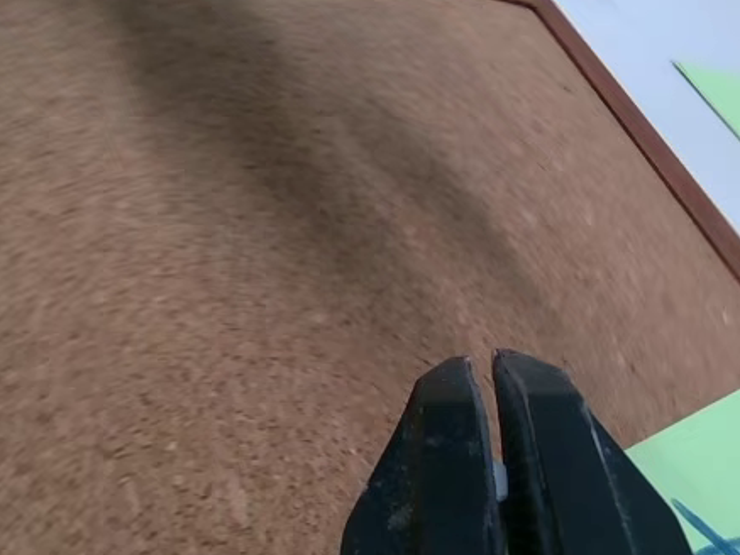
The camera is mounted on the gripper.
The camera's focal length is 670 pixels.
1. what is distance of point (39, 142) to the camera
In cm, please.
16
2. Find the depth of point (320, 244). In cm, please.
17
3. Camera distance of point (451, 252)? In cm, please.
19
4. depth from camera for point (579, 516)
In cm, please.
6
5. distance from point (131, 236) to point (39, 142)? In cm, please.
3
6. Point (320, 244) from point (31, 501), distance? In cm, please.
9
